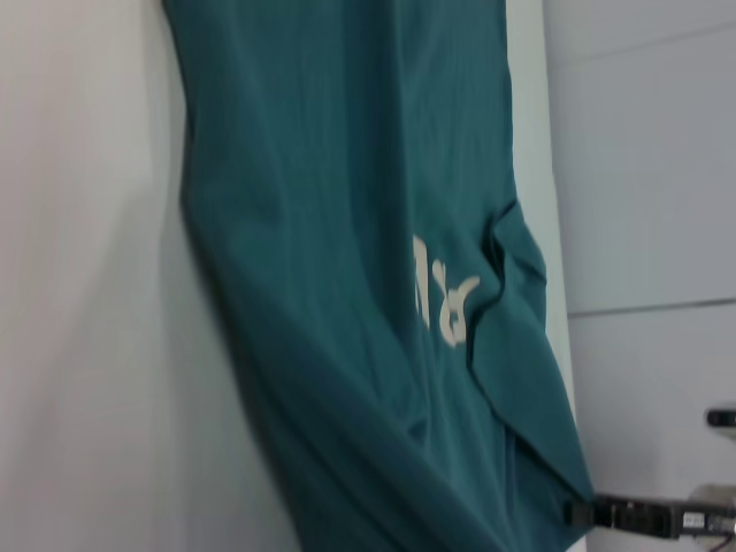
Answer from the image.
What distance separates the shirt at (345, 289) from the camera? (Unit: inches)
11.2 inches
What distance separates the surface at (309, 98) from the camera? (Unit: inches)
10.5 inches
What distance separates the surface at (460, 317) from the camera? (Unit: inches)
17.2 inches
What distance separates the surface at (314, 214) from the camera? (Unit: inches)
10.5 inches
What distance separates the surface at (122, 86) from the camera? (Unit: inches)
7.4 inches
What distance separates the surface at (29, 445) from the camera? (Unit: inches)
5.8 inches
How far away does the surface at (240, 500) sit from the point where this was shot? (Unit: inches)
8.5 inches
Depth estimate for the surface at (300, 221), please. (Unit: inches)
10.1 inches
